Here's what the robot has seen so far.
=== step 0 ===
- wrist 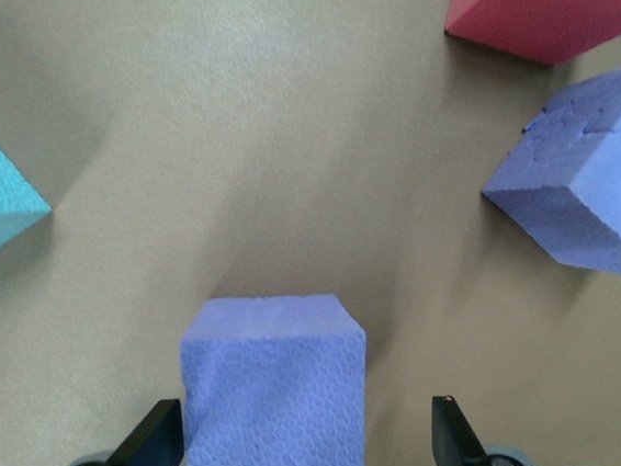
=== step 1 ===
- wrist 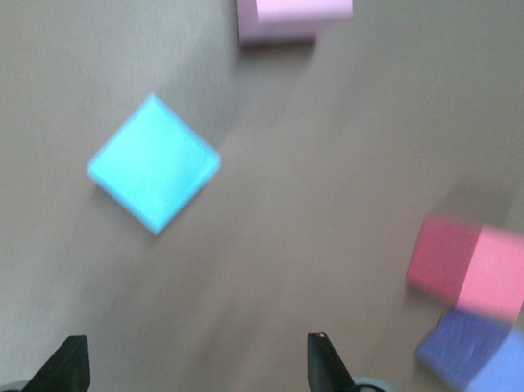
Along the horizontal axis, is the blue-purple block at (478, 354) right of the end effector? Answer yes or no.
yes
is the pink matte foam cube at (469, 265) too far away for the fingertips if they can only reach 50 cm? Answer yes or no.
no
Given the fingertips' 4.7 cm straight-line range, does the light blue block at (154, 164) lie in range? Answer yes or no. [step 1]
no
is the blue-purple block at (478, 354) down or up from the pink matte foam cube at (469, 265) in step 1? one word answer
down
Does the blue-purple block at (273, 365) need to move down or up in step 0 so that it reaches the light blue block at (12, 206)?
up
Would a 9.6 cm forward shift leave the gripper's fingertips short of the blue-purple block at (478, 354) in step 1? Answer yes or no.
yes
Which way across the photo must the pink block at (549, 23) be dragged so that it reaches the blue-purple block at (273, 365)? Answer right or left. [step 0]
left
